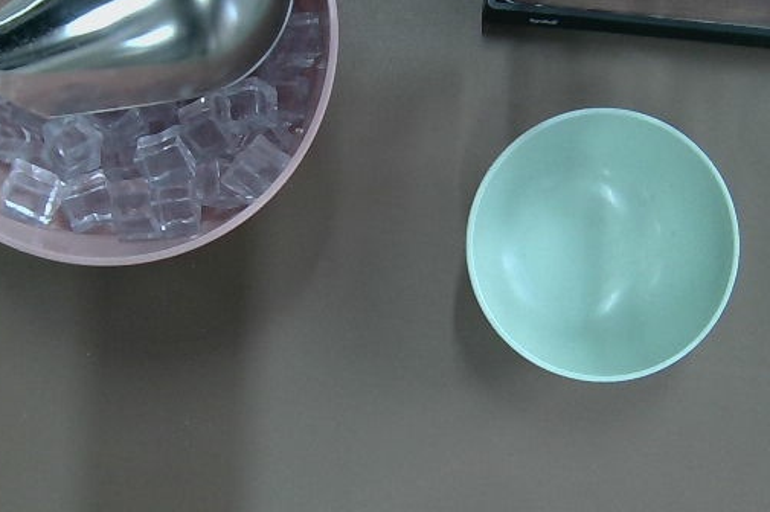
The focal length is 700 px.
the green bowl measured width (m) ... 0.134
